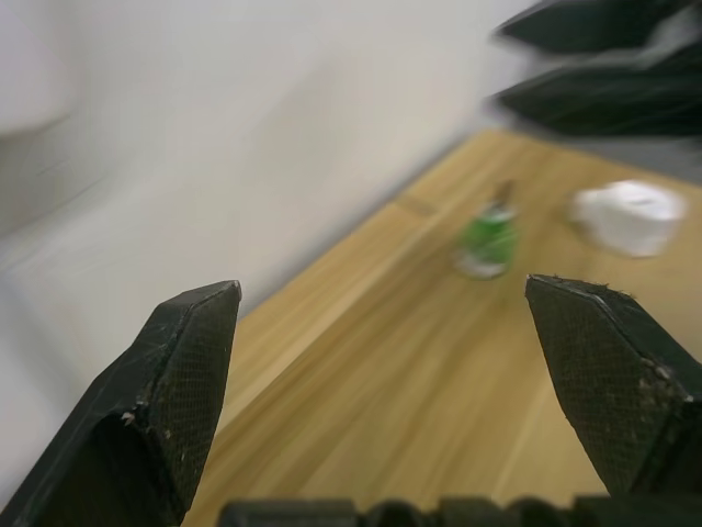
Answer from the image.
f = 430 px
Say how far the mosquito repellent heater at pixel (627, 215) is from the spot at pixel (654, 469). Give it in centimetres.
33.4
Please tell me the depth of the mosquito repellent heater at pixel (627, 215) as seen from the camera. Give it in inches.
13.3
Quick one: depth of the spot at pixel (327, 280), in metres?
0.342
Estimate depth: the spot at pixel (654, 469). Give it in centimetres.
6.3
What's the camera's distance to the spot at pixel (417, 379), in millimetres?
272
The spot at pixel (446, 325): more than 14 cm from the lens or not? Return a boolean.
True
